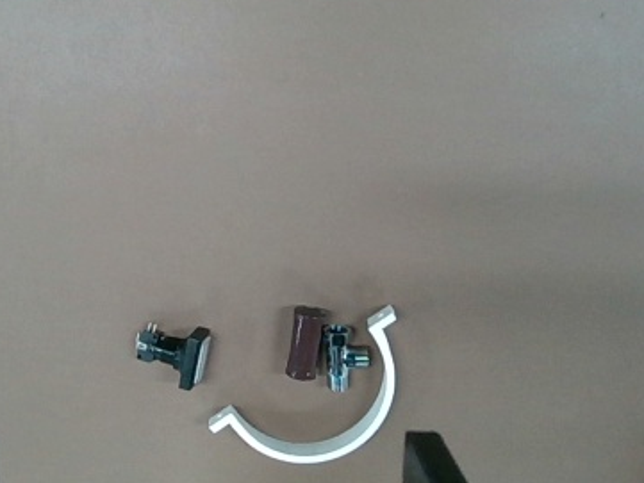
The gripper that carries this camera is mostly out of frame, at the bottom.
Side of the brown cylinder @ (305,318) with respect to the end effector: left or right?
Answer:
right
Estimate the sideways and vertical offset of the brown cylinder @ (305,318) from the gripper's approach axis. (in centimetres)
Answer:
6.5 centimetres right; 7.2 centimetres down
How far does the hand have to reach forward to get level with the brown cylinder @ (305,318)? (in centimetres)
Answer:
43.7 centimetres
